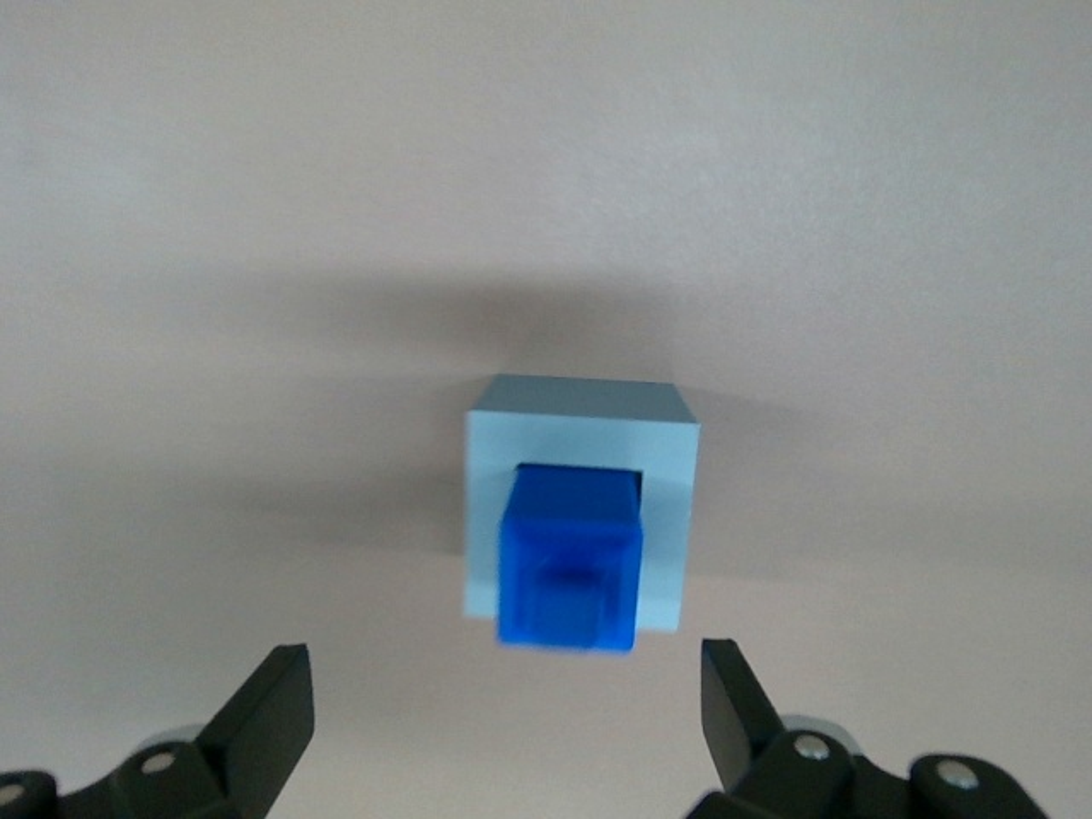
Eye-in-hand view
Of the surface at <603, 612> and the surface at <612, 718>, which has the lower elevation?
surface at <612, 718>
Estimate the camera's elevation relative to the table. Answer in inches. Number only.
12.9
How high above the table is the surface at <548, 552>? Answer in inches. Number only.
5.2
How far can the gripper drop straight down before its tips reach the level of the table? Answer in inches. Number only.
7.4
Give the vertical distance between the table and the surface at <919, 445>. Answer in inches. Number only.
0.0
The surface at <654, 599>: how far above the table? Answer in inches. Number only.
3.1
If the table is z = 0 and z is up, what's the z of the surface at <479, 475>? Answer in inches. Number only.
3.0
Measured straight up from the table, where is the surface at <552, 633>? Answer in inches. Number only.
5.4
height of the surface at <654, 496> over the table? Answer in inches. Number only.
3.0
